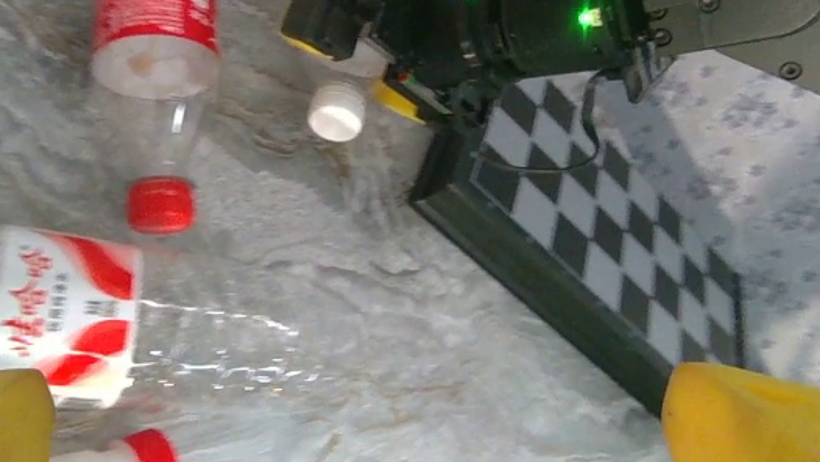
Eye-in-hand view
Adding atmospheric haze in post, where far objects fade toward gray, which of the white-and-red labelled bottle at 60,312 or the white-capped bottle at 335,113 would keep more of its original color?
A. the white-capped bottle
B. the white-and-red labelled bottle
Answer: B. the white-and-red labelled bottle
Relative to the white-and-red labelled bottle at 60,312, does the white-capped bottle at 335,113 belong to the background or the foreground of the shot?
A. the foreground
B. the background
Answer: B. the background
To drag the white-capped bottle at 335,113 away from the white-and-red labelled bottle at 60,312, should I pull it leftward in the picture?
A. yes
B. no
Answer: B. no
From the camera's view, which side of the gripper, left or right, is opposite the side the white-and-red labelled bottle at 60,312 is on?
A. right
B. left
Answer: A. right
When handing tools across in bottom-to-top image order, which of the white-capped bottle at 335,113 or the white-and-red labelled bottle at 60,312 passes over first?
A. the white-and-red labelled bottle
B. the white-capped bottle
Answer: A. the white-and-red labelled bottle
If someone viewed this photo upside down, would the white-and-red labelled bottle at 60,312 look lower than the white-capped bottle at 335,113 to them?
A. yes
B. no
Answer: B. no
